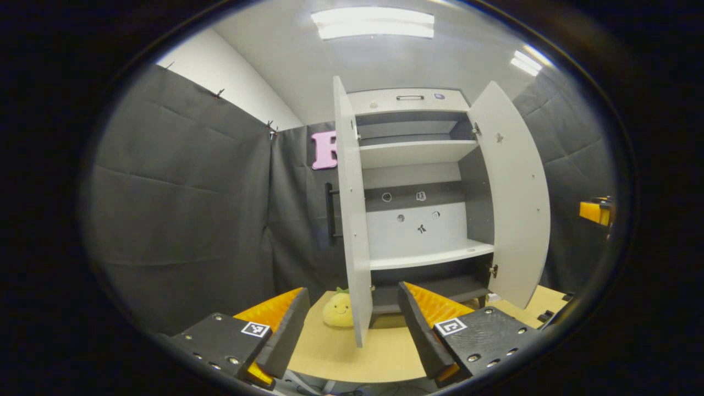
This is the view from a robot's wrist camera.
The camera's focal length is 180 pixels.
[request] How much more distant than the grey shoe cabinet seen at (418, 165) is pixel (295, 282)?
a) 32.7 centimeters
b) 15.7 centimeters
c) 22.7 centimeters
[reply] c) 22.7 centimeters
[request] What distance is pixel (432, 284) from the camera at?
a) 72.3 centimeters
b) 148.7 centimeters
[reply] a) 72.3 centimeters
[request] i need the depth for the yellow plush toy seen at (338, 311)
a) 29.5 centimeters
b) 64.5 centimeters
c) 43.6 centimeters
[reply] b) 64.5 centimeters
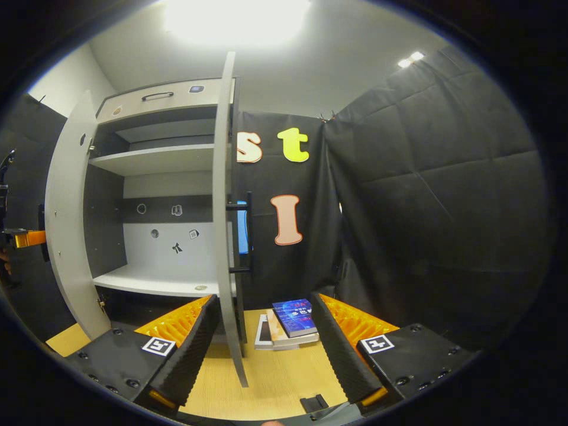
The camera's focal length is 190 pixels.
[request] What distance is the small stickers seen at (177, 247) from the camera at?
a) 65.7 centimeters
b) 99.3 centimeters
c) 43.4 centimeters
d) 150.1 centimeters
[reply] a) 65.7 centimeters
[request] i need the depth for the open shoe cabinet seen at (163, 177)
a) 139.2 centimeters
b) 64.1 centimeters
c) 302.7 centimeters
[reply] b) 64.1 centimeters
